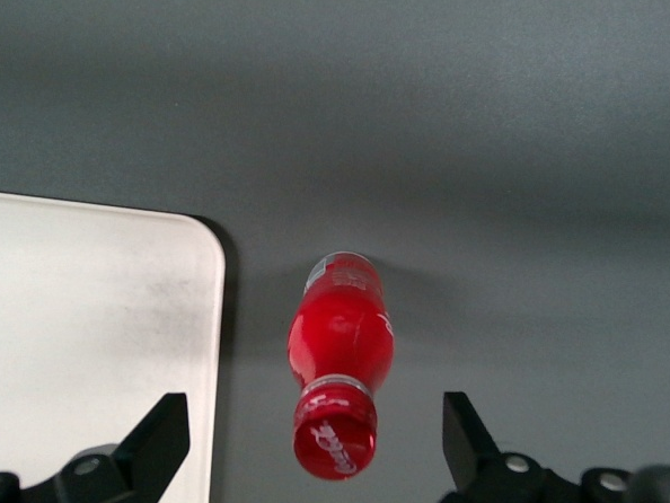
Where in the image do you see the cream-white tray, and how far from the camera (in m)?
[79, 341], 0.319 m

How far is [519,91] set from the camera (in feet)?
0.94

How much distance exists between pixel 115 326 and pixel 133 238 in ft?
0.22

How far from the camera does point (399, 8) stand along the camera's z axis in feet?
0.91

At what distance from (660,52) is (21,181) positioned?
17.26 inches

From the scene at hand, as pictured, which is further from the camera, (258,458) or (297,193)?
(258,458)

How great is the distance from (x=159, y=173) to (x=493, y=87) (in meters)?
0.23

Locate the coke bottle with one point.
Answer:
[341,344]

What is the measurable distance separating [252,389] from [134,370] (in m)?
0.09

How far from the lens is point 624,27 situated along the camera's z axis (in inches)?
11.00

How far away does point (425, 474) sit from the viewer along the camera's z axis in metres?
0.34

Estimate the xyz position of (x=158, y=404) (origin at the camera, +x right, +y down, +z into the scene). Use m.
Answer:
(-0.053, 0.046, 0.130)

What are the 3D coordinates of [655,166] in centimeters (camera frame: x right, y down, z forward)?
(22.1, -5.9, 29.5)

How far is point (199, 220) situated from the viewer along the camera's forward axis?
30.3 centimetres

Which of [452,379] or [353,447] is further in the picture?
[452,379]

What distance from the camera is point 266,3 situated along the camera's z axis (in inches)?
10.96

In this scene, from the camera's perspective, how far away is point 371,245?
12.02 inches

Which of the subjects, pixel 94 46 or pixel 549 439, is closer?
pixel 94 46

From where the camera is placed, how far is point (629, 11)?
0.911ft
